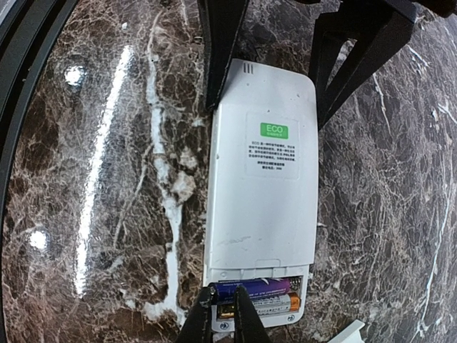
the purple battery near <259, 289> depth value - 10.3 centimeters
the gold battery near <281, 304> lateral displacement from the jaws - right 2.9 centimeters
Wrist-cam up/down from the gripper axis toward the gold battery near <281, 304> - down
forward gap from the jaw tips along the approach axis to the gold battery near <281, 304> - 0.7 centimeters
lateral correction for the purple battery near <259, 289> - right 1.7 centimeters
